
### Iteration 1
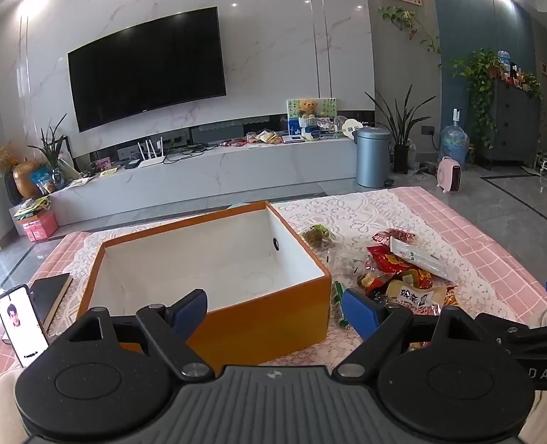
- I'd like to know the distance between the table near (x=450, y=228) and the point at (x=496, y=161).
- 250 centimeters.
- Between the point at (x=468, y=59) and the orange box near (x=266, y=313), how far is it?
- 297 centimeters.
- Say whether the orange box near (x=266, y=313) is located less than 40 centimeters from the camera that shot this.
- Yes.
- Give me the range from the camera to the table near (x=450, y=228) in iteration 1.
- 53 centimeters.

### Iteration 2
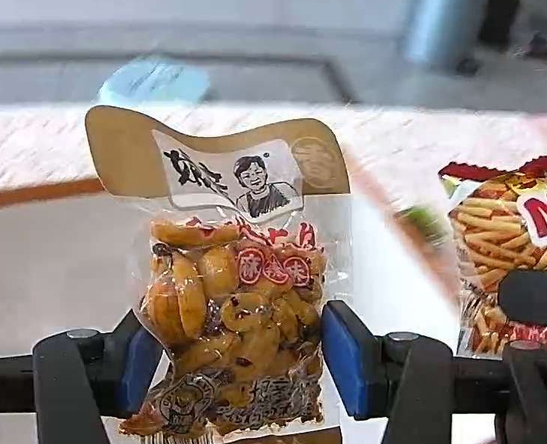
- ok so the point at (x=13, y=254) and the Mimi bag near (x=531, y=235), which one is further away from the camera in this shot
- The point at (x=13, y=254).
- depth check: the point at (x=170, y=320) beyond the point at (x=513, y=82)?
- No.
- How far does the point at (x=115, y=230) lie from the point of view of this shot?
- 33 centimeters.
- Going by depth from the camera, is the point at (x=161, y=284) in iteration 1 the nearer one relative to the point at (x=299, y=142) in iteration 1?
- Yes.
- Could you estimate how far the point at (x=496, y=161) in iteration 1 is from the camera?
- 200 centimeters.
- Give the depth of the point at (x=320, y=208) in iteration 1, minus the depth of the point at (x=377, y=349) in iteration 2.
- 56 centimeters.
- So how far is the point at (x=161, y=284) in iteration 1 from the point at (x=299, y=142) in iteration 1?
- 159 centimeters.
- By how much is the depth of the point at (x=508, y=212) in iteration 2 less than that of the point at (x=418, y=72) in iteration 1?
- 167 centimeters.
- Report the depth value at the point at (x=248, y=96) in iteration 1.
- 182 centimeters.
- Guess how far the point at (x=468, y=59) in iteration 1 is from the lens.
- 172 centimeters.
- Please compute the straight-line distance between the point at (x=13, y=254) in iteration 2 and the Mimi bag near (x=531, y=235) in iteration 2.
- 28 centimeters.
